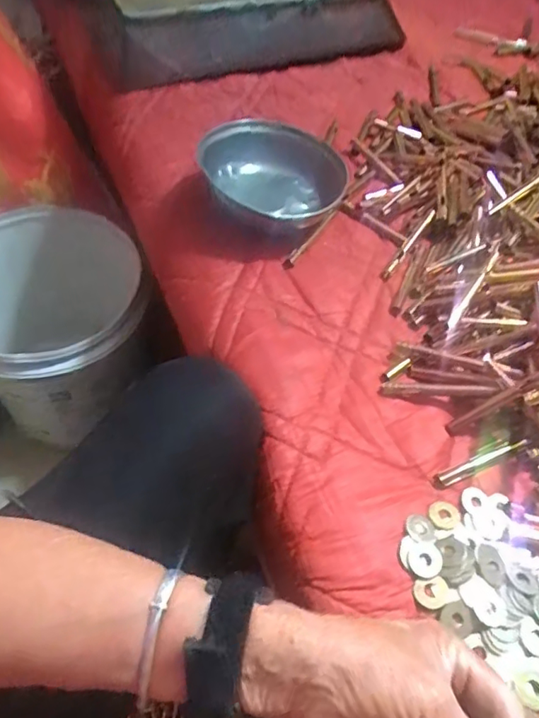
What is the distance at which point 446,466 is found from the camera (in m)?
0.408

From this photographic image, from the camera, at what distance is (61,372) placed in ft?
2.207

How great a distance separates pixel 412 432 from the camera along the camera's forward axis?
0.421 meters

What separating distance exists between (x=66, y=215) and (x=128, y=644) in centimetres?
65.2

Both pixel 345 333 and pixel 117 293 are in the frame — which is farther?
pixel 117 293

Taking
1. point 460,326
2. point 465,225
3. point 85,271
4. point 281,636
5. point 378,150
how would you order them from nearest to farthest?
point 281,636
point 460,326
point 465,225
point 378,150
point 85,271

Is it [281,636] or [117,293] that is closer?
[281,636]

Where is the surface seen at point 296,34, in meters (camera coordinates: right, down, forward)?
(0.031, -0.386, 0.645)

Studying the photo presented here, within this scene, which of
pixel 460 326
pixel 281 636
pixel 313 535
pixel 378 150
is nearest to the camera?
pixel 281 636

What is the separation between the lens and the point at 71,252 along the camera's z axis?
0.847 m

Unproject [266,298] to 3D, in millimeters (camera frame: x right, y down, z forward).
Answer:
(-3, -52, 471)

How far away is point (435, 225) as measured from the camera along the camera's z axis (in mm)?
522

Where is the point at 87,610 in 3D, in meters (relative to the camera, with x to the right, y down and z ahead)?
(-0.091, 0.126, 0.272)

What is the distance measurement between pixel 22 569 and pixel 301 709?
0.506 feet

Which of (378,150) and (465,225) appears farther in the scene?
(378,150)

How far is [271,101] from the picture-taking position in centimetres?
64.1

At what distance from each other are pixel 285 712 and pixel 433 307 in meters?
0.334

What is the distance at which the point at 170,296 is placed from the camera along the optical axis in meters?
0.512

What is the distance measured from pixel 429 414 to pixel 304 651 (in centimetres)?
22.6

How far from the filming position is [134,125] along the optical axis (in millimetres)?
589

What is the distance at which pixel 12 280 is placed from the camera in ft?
2.876

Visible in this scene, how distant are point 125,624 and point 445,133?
0.601 meters

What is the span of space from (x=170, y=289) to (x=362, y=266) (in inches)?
7.14
